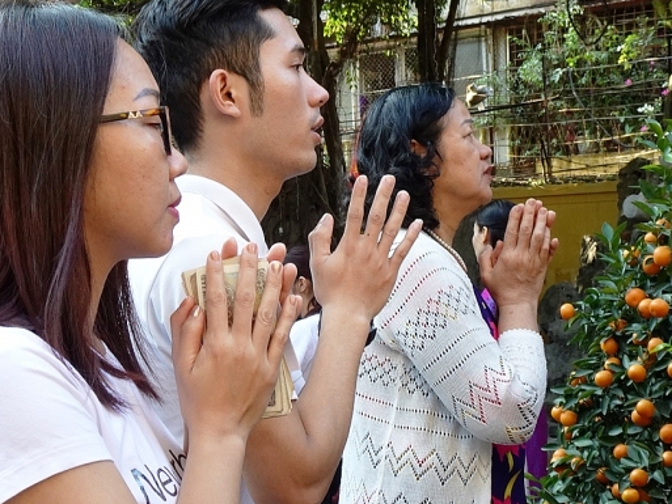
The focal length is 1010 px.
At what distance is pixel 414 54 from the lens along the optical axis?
1033 centimetres

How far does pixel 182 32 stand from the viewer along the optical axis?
5.39ft

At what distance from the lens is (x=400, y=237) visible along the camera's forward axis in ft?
7.34

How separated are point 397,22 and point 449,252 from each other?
310 inches

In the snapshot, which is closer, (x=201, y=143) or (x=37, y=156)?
(x=37, y=156)

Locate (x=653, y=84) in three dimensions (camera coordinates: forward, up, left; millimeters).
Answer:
(10009, 1641, -3101)

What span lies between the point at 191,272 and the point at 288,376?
0.68 ft

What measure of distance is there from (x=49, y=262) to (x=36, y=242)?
3 centimetres

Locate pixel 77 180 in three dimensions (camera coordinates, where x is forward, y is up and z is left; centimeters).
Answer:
(108, 8, 28)

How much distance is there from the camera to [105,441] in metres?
1.05

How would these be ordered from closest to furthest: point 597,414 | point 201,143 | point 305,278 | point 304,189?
point 201,143, point 597,414, point 305,278, point 304,189

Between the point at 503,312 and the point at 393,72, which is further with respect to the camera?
the point at 393,72

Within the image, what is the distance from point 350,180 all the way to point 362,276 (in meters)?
0.95

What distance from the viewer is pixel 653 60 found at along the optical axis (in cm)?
993

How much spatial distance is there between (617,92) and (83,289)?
938 cm

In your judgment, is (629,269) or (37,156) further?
(629,269)

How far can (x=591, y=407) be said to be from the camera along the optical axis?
2078 mm

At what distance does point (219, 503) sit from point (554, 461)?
127 cm

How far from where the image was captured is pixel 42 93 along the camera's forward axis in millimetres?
1075

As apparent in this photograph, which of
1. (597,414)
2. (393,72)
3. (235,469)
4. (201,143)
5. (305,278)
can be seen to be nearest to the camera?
(235,469)

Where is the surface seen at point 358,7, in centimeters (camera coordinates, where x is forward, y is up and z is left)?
(948, 229, -21)

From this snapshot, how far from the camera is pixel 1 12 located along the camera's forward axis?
3.72 ft

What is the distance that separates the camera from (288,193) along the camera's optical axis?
341 inches
